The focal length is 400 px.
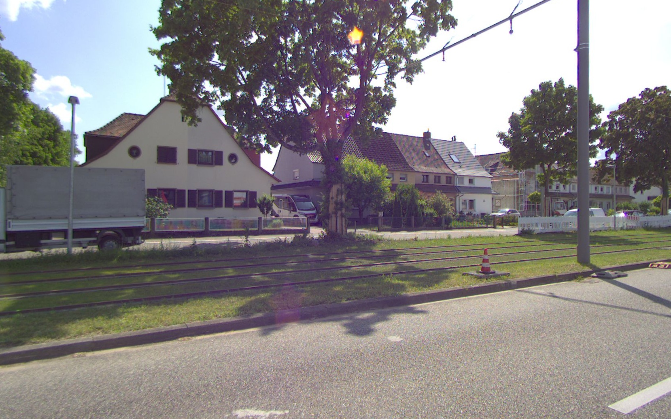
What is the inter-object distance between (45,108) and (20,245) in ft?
111

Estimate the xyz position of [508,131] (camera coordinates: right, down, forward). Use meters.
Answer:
(11.63, -5.04, 26.95)

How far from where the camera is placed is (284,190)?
42.1m

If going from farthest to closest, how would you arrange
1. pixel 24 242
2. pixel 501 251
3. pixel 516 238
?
1. pixel 516 238
2. pixel 501 251
3. pixel 24 242

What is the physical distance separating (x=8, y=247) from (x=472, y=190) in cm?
4637

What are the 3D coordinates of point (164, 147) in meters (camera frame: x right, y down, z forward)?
(-11.60, -4.06, 26.56)

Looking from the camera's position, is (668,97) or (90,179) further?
(668,97)

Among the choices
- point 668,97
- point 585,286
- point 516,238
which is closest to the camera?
point 585,286

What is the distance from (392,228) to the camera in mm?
28431

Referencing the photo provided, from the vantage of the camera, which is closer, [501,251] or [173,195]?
[501,251]

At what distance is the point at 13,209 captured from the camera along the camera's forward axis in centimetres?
1151

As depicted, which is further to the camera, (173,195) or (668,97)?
(668,97)

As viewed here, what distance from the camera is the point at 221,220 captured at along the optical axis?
88.6 feet

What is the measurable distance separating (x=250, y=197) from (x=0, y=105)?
62.2ft

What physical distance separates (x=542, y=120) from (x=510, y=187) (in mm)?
30613

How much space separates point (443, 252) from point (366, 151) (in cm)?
3009

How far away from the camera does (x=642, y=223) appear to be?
3173cm

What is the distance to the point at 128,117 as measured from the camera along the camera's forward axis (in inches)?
1124

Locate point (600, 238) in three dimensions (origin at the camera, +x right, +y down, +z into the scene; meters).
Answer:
(13.00, 1.37, 19.99)

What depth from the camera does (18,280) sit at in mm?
8090

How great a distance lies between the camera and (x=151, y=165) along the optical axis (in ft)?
85.9

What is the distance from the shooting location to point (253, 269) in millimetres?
9647

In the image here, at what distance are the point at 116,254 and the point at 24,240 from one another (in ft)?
9.65
